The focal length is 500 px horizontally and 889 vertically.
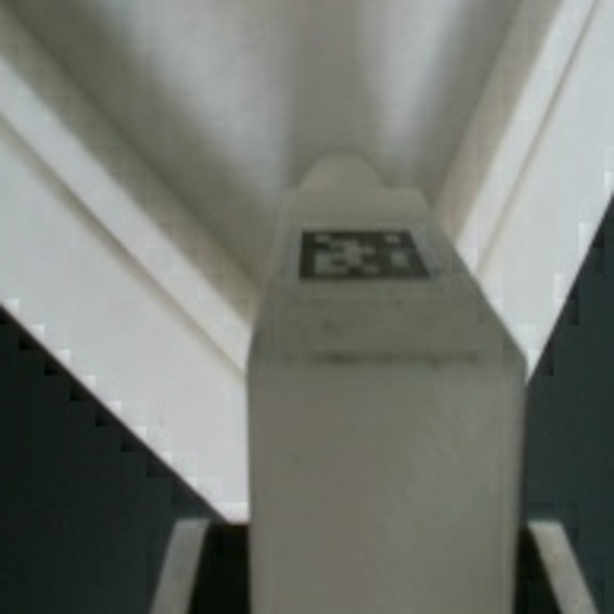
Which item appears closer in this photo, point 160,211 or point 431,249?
point 431,249

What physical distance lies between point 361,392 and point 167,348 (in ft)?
0.265

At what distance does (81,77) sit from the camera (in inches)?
5.49

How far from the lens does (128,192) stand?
12.2 cm

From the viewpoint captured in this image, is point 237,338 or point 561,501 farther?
point 561,501

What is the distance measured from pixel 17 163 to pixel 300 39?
72 millimetres

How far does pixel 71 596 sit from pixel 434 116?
14.3 centimetres

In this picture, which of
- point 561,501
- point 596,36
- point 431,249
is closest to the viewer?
point 431,249

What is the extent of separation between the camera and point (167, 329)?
4.94 inches

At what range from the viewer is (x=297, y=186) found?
14.5 centimetres

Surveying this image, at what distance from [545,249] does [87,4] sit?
12.5 centimetres

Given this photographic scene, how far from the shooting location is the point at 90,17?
0.137 metres

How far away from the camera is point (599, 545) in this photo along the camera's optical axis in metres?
0.172

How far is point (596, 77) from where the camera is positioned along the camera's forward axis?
11.8cm

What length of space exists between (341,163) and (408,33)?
0.091 feet

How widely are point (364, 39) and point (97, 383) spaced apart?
87mm

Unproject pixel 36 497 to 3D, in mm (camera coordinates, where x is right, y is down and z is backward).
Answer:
(-84, 34, -162)

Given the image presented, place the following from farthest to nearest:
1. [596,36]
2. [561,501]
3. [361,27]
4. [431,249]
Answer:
[561,501] → [361,27] → [596,36] → [431,249]

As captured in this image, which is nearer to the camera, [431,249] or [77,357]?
[431,249]

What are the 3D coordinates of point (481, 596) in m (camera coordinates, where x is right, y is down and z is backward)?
(0.021, 0.020, -0.060)

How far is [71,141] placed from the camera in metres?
0.118

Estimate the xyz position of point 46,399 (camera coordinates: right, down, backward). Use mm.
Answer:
(-79, 16, -157)

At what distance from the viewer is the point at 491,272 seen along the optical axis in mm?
125
